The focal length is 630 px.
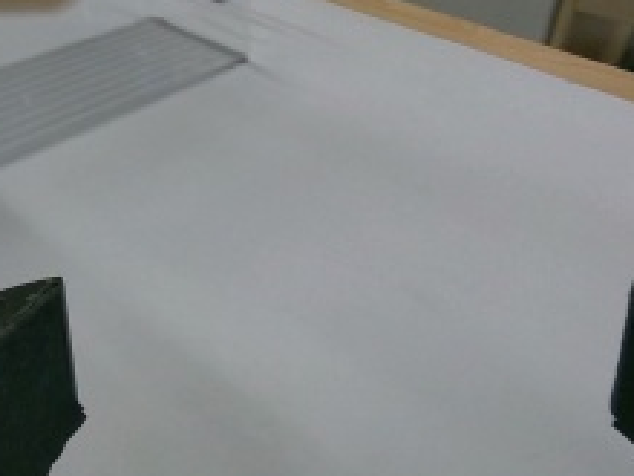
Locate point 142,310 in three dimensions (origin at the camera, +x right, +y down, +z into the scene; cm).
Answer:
(-6.3, 2.6, 22.3)

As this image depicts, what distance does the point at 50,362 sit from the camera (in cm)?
8.5

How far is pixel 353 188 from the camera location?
0.944ft

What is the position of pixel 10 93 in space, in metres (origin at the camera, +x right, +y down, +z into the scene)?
(-0.168, -0.079, 0.339)

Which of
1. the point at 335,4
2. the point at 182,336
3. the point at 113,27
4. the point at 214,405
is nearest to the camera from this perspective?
the point at 214,405

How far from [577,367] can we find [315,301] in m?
0.092

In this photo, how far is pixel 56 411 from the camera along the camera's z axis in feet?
0.285

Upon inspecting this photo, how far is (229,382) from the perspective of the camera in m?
0.200

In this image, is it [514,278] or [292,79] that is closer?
[514,278]

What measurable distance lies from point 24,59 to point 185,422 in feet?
0.935

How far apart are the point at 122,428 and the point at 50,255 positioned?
9.1 cm

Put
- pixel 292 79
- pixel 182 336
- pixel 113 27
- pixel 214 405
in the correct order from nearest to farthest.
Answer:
pixel 214 405
pixel 182 336
pixel 292 79
pixel 113 27

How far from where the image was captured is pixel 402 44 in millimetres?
417

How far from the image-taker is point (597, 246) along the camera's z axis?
263 mm

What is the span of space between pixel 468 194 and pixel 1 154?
219 mm

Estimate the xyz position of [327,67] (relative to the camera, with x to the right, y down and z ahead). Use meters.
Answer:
(0.006, -0.103, 0.385)

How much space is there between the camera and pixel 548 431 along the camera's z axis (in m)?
0.191

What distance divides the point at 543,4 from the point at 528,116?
1.195 metres

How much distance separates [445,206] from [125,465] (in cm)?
17.2

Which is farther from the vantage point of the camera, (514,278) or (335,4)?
(335,4)

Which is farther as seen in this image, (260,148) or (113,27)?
(113,27)

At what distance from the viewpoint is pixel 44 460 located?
8.3 centimetres

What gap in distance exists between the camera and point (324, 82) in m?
0.371
